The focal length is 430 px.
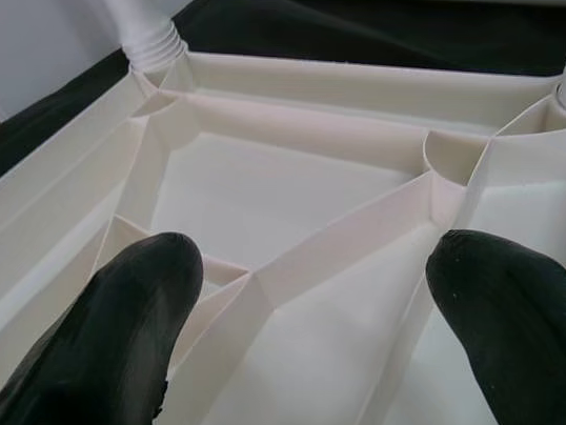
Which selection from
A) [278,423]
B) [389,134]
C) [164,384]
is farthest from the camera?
[389,134]

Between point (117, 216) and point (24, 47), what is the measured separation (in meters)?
0.304

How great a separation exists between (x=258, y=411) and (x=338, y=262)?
6.9cm

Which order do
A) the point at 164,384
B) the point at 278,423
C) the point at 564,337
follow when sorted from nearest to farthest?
1. the point at 564,337
2. the point at 164,384
3. the point at 278,423

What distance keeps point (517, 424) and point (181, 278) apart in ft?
0.220

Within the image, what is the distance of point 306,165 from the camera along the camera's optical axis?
0.814 feet

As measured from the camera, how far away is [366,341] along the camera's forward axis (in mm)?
159

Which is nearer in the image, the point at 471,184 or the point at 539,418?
the point at 539,418

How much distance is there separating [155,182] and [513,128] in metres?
0.203

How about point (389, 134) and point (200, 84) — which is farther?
point (200, 84)

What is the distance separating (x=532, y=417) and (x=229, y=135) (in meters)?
0.251

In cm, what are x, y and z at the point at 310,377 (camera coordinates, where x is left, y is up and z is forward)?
(-1.0, -6.0, 15.6)

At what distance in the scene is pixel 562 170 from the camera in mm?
185

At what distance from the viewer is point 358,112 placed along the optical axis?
264mm

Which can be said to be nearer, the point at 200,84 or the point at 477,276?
the point at 477,276

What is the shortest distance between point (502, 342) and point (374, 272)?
0.359 ft

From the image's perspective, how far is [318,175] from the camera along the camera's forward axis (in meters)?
0.239

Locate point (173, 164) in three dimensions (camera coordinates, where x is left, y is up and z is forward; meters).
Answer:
(0.075, 0.032, 0.291)

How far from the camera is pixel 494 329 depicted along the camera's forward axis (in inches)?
3.03

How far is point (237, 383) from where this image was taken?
6.45 inches

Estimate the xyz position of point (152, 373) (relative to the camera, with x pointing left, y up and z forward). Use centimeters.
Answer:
(2.2, -2.8, 7.2)

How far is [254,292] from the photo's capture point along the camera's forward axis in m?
0.178

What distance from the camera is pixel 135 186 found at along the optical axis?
0.262 metres
